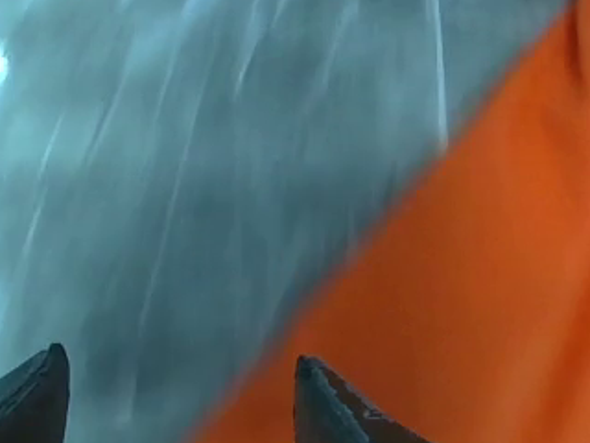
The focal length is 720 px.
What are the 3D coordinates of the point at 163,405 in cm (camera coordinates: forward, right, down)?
(16.5, -3.1, 4.3)

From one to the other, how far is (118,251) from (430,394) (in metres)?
0.084

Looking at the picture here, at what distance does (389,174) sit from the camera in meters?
0.170

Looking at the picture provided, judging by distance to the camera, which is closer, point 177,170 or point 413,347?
point 177,170

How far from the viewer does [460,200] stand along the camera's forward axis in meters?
0.174

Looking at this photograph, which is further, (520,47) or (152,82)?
(520,47)

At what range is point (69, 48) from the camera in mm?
144

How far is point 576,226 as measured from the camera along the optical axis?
0.179 meters

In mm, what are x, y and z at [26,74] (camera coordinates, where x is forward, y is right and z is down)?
(142, -54, -30)

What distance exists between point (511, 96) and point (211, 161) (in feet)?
0.231

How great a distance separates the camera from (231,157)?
0.158 m

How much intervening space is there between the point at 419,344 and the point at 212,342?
0.164 ft

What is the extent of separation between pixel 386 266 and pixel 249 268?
3.3 centimetres

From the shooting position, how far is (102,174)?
15.1cm

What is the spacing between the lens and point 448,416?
0.181m

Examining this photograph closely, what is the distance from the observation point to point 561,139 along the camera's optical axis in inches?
6.81

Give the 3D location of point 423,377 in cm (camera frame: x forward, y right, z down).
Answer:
(17.8, 3.1, 3.8)

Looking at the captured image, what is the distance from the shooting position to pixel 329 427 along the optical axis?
0.109 meters

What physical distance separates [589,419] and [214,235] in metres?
0.107

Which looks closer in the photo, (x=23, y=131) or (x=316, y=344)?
(x=23, y=131)

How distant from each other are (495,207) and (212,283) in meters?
0.068
